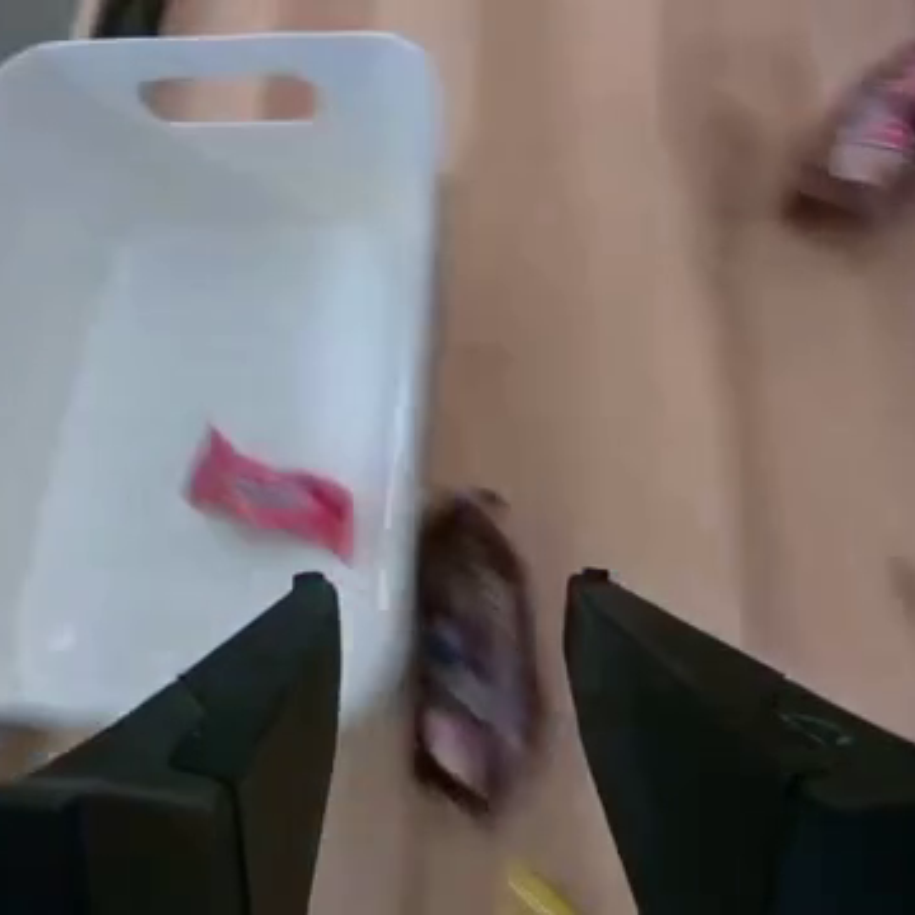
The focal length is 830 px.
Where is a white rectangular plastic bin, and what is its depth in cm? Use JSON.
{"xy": [166, 291], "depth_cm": 30.0}
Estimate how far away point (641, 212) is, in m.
0.30
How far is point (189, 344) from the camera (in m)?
0.29
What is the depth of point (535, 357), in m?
0.28
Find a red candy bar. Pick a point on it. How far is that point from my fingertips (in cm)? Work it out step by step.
Where the fingertips would meet: at (457, 609), depth ≈ 11.0 cm
Red candy bar: at (280, 499), depth ≈ 25.3 cm
Ahead = object depth − fingertip depth = 25.3 − 11.0 = 14.3 cm
Right of the fingertips ≈ -4.1 cm
Down from the fingertips ≈ -0.9 cm
Distance = √(ahead² + right² + down²) = √(14.3² + (-4.1)² + (-0.9)²) = 14.9 cm
